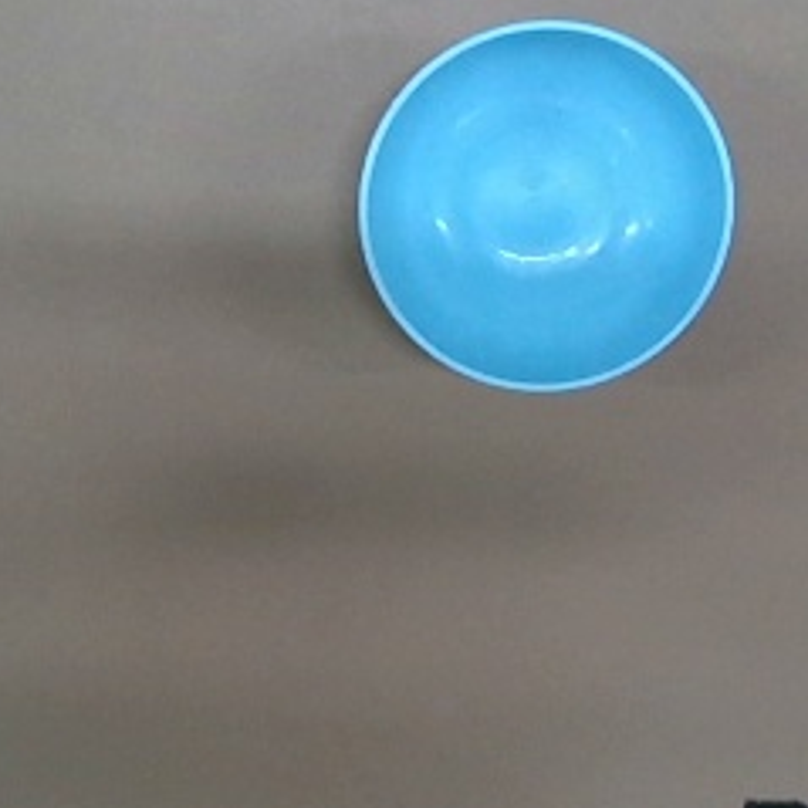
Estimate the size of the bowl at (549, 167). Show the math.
Physical size ≈ 13.4 cm
Opposite edges: (360, 206), (731, 206)
Size in the image = 731 − 360 = 371 px
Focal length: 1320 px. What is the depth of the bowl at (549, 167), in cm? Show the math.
Distance from the camera = focal length × physical size / size in the image = 1320 × 13.4 / 371 = 47.7 cm
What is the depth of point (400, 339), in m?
0.536
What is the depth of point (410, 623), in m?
0.566
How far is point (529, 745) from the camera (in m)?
0.582
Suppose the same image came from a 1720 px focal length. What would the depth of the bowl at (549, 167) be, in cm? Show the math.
Distance from the camera = focal length × physical size / size in the image = 1720 × 13.4 / 371 = 62.1 cm
